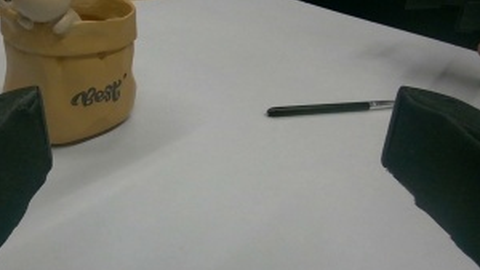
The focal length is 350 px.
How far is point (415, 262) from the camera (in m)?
0.172
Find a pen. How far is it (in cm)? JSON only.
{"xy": [357, 106], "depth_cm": 30.6}
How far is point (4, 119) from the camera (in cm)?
6.6
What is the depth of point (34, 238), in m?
0.156
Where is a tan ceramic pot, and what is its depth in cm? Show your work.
Pixel: (77, 63)
Edge pixels: (7, 71), (132, 64)
Span in the image = sqrt((132 - 7)**2 + (71 - 64)**2) = 125 px
Physical span ~ 7.3 cm
Depth = focal length * physical span / span in the image = 350 * 7.3 / 125 = 20.4 cm
